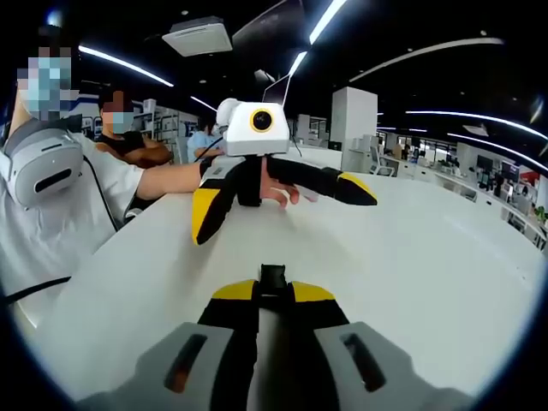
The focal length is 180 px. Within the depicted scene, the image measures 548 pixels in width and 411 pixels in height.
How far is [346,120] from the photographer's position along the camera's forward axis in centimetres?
406.2

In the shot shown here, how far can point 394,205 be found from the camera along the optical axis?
1.105ft

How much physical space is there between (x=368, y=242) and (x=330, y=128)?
5.58m

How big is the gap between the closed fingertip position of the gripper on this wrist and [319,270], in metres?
0.05

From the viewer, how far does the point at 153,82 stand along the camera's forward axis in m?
3.08

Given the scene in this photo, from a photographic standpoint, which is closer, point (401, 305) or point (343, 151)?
point (401, 305)

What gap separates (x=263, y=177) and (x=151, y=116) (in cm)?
551.9

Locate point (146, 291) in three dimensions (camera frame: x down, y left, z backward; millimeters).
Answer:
(75, 108, -113)

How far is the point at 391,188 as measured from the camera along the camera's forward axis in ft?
1.57

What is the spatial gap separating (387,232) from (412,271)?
0.293ft

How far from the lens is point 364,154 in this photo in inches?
141.34

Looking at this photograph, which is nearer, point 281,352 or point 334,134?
point 281,352

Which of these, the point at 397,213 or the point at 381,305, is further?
the point at 397,213

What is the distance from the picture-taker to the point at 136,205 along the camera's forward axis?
0.33 metres

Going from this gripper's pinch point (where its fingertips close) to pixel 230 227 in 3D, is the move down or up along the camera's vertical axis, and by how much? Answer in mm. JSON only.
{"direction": "up", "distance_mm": 25}

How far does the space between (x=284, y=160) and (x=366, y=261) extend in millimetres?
160

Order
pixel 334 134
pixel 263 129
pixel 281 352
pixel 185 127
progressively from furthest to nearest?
pixel 185 127
pixel 334 134
pixel 263 129
pixel 281 352

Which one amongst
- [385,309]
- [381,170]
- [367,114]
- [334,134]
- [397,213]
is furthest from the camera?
[334,134]

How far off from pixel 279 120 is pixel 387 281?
22.0cm

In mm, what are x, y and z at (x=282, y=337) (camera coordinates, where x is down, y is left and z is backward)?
(87, -6, -94)

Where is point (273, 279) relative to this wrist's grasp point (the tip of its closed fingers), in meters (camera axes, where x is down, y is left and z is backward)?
(0.003, 0.011, -0.005)

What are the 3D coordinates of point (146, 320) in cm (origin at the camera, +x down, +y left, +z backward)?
(8.6, 9.3, -8.8)

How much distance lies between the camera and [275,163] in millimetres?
242

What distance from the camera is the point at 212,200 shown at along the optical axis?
15.4 cm

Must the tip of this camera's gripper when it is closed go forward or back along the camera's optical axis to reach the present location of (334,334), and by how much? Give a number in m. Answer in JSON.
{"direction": "back", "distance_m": 0.073}

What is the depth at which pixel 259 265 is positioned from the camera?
0.17 metres

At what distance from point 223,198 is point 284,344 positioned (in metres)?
0.14
